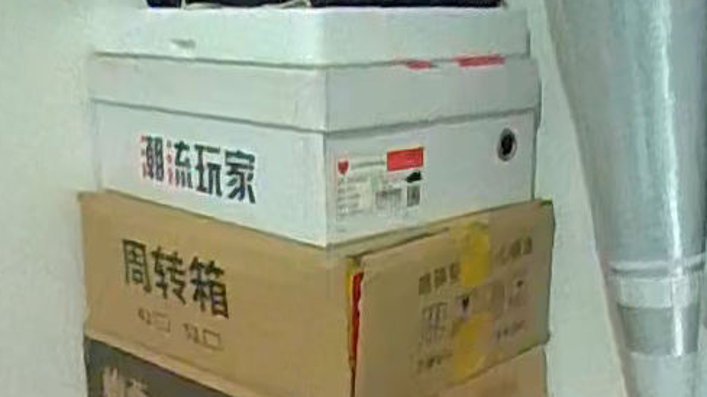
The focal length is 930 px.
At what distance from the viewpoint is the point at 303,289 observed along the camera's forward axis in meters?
0.618

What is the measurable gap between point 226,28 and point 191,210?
174 millimetres

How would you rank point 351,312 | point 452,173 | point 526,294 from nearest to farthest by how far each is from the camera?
1. point 351,312
2. point 452,173
3. point 526,294

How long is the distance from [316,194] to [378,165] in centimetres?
4.7

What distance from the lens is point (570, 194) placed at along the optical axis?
31.35 inches

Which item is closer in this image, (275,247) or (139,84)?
(275,247)

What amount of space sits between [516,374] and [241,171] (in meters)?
0.296

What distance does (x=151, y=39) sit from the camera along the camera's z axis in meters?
0.682

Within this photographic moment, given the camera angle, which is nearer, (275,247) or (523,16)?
(275,247)

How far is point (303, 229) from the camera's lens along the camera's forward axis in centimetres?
63.4

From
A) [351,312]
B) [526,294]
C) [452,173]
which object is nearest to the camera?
[351,312]

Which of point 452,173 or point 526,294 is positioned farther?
point 526,294

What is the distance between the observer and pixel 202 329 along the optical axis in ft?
2.292

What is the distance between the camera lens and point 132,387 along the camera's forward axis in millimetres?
792

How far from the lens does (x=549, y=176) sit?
2.547ft

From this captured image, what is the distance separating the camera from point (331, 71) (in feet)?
1.931

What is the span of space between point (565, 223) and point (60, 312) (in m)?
0.453

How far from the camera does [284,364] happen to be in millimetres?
661

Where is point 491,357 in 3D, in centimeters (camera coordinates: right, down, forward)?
(10.9, 12.5, 73.0)

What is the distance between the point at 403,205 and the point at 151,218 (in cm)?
21.4

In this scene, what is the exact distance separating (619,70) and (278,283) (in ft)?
1.071

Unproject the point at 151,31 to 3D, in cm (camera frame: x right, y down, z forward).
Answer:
(-14.7, -12.1, 67.9)

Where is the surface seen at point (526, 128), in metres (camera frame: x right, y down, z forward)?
(0.142, -0.058, 0.759)
